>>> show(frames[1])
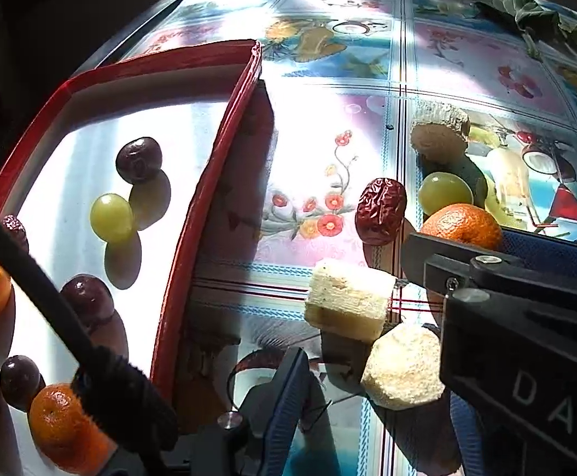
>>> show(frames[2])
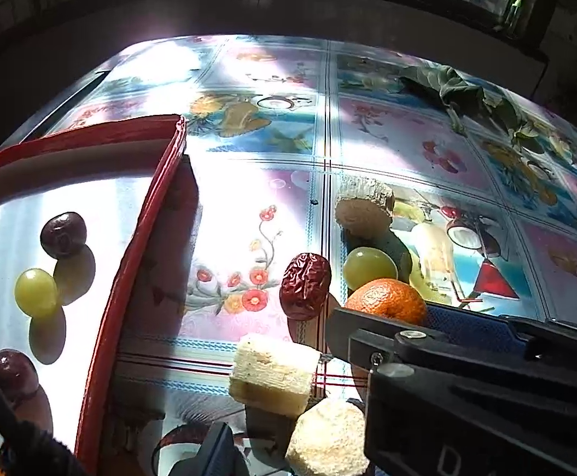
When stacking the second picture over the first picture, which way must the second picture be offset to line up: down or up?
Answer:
up
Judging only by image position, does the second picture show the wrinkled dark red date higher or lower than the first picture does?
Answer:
lower
